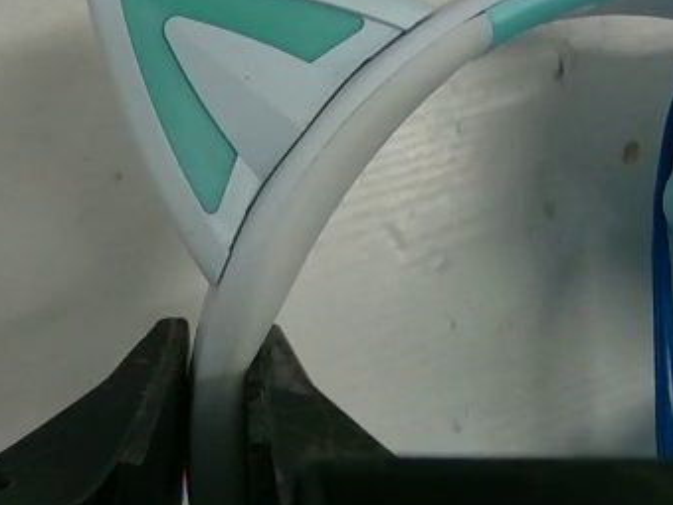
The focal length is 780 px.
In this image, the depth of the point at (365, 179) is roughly 184 millimetres.
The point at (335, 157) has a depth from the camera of 116 millimetres.
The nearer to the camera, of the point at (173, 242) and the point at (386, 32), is the point at (386, 32).
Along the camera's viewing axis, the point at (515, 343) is 195 millimetres out.
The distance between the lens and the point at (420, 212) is 188 millimetres.
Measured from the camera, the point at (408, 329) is 190 millimetres away.
